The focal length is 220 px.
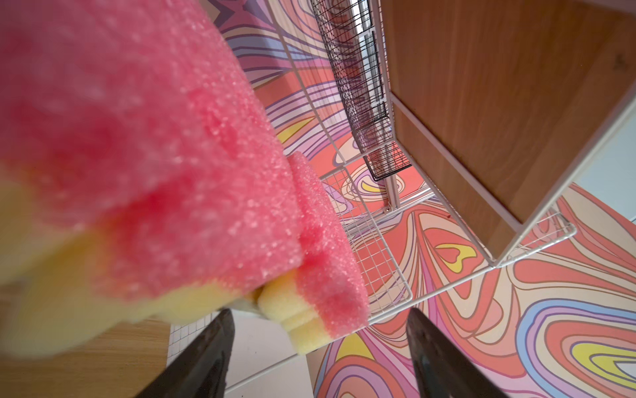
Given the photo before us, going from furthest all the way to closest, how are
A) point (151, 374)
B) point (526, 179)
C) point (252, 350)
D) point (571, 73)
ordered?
1. point (252, 350)
2. point (151, 374)
3. point (526, 179)
4. point (571, 73)

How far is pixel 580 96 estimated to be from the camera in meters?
0.089

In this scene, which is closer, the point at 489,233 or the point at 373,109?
the point at 489,233

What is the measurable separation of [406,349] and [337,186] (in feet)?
1.543

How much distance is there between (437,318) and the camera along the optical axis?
62.6cm

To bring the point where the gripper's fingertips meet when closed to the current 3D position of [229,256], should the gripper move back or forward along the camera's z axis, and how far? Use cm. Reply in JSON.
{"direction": "back", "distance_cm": 4.0}

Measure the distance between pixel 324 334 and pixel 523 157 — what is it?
14.3cm

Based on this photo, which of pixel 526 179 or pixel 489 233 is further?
pixel 489 233

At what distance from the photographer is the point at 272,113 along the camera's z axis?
467mm

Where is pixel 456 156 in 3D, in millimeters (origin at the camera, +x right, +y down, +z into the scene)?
(118, -32, 193)

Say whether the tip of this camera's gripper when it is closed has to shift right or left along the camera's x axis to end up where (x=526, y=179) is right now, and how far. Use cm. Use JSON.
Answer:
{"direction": "right", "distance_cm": 12.3}

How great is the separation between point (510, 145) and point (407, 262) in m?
0.662

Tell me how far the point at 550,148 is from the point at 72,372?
0.394 m

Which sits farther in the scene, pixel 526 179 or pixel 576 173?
pixel 526 179

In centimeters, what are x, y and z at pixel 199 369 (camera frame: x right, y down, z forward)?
(-3.7, 5.0, 6.9)

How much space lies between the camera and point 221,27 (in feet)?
1.133

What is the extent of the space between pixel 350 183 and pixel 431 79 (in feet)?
1.728

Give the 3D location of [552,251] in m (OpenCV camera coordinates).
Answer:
(0.629, 0.143, 0.602)

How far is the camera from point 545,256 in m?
0.604

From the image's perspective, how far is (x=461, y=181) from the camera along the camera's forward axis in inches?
8.00

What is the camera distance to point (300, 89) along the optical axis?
45.4cm

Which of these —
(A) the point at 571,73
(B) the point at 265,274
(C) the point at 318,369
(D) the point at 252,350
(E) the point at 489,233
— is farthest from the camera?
(C) the point at 318,369

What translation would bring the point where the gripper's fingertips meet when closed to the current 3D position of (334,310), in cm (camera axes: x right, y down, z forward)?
(0.7, -0.1, 1.0)

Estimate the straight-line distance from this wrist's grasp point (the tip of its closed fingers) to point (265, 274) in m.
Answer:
0.043

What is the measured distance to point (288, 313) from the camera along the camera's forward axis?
99mm

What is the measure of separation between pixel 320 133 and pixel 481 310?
0.614 meters

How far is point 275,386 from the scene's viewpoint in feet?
1.539
